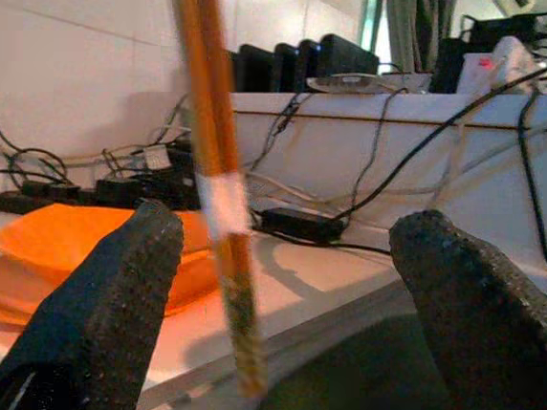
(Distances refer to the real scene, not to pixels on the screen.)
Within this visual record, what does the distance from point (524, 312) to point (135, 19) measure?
0.910 meters

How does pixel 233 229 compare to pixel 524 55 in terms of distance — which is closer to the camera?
pixel 233 229

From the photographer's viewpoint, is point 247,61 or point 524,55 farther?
point 247,61

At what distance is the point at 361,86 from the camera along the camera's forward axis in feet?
1.761

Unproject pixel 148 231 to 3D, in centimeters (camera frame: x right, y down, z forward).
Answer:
(-2.7, 0.6, 8.4)

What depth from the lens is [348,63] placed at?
69.8 centimetres

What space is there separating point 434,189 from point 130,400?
1.633 feet

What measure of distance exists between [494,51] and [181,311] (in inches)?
18.57

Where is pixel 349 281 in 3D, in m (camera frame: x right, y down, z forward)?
(0.091, 0.091, 0.465)

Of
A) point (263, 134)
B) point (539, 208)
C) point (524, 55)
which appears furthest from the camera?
point (263, 134)

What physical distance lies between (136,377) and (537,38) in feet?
1.917

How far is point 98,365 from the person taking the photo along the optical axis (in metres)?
0.060

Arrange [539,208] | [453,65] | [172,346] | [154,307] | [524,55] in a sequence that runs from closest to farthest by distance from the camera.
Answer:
[154,307], [172,346], [539,208], [524,55], [453,65]

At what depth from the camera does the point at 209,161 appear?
120mm

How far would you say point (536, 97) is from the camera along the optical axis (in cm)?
41.2

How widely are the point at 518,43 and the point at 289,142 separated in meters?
0.361

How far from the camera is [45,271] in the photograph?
266mm

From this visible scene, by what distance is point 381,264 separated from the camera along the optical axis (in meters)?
0.528

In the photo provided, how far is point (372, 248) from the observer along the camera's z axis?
1.849ft

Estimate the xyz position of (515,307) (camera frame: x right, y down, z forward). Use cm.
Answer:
(4.1, 1.7, 6.5)

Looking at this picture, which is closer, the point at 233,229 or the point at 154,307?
the point at 154,307

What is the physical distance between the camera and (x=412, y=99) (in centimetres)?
51.7
